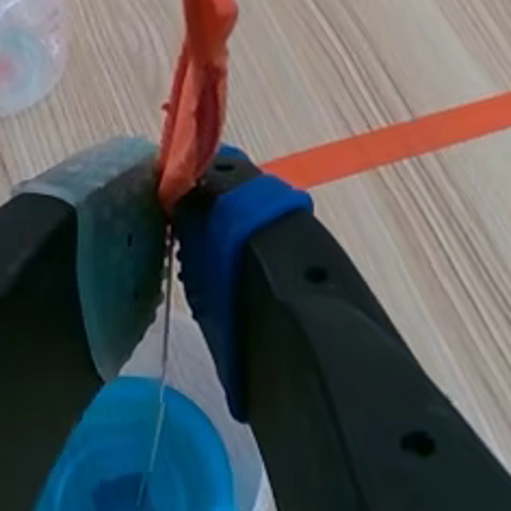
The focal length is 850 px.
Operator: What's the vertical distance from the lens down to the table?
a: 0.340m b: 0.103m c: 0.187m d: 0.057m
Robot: a
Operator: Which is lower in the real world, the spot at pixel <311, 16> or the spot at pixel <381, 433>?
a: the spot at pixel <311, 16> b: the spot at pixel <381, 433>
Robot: a
